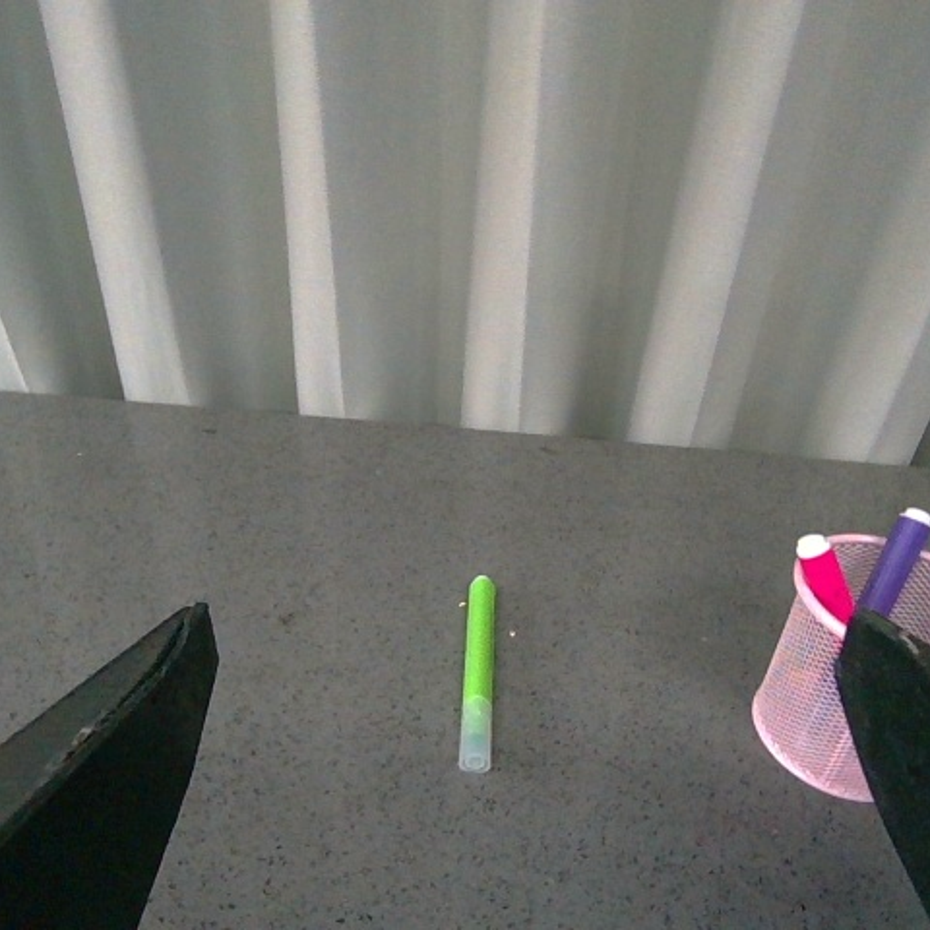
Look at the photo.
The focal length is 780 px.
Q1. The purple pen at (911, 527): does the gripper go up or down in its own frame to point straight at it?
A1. Down.

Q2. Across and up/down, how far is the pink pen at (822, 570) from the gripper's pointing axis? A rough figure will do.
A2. 7 in to the right, 6 in down.

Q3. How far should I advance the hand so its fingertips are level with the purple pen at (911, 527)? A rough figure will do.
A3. 8 in.

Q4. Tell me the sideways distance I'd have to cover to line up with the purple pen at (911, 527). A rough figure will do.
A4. 8 in to the right.

